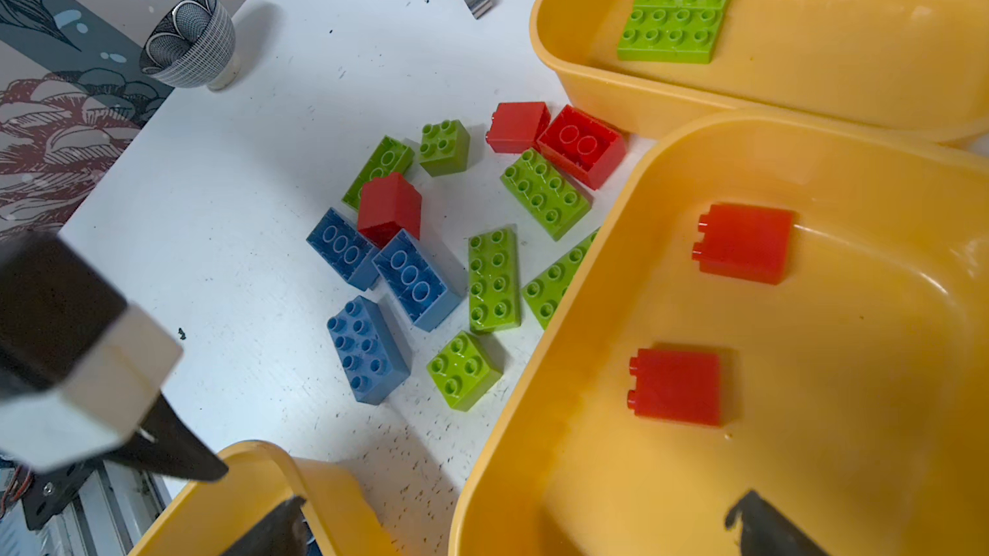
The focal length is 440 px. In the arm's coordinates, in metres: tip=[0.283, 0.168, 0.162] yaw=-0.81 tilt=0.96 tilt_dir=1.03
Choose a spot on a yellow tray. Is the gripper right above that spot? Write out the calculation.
Yellow tray: pixel (936, 349)
Spot straight below the gripper: (626, 506)
Error right in the picture: about 0.142 m
Error up in the picture: about 0.058 m
Picture right, in the arm's axes = (cos(yaw), sin(yaw)) = (cos(-0.81), sin(-0.81)) = (0.689, -0.724)
Picture up, in the arm's axes = (-sin(yaw), cos(yaw)) = (0.724, 0.689)
Move = error right * picture right + error up * picture up = 0.142 * (0.689, -0.724) + 0.058 * (0.724, 0.689) = (0.140, -0.063) m
New position = tip + move = (0.283, 0.168) + (0.140, -0.063) = (0.423, 0.105) m
Distance to move = sqrt(0.140^2 + (-0.063)^2) = 0.154 m
Lined up (within 0.02 m)? 0.154 >= 0.02, so no
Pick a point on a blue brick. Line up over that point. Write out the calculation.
Blue brick: pixel (428, 298)
Spot straight below the gripper: (626, 506)
Error right in the picture: about -0.112 m
Error up in the picture: about 0.113 m
Picture right, in the arm's axes = (cos(yaw), sin(yaw)) = (cos(-0.81), sin(-0.81)) = (0.689, -0.724)
Picture up, in the arm's axes = (-sin(yaw), cos(yaw)) = (0.724, 0.689)
Move = error right * picture right + error up * picture up = -0.112 * (0.689, -0.724) + 0.113 * (0.724, 0.689) = (0.005, 0.159) m
New position = tip + move = (0.283, 0.168) + (0.005, 0.159) = (0.288, 0.327) m
Distance to move = sqrt(0.005^2 + 0.159^2) = 0.159 m
Lined up already (within 0.02 m)? 0.159 >= 0.02, so no
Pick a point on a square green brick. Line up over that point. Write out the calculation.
Square green brick: pixel (462, 371)
Spot straight below the gripper: (626, 506)
Error right in the picture: about -0.087 m
Error up in the picture: about 0.067 m
Picture right, in the arm's axes = (cos(yaw), sin(yaw)) = (cos(-0.81), sin(-0.81)) = (0.689, -0.724)
Picture up, in the arm's axes = (-sin(yaw), cos(yaw)) = (0.724, 0.689)
Move = error right * picture right + error up * picture up = -0.087 * (0.689, -0.724) + 0.067 * (0.724, 0.689) = (-0.011, 0.109) m
New position = tip + move = (0.283, 0.168) + (-0.011, 0.109) = (0.272, 0.277) m
Distance to move = sqrt((-0.011)^2 + 0.109^2) = 0.110 m
Lined up already (within 0.02 m)? 0.110 >= 0.02, so no
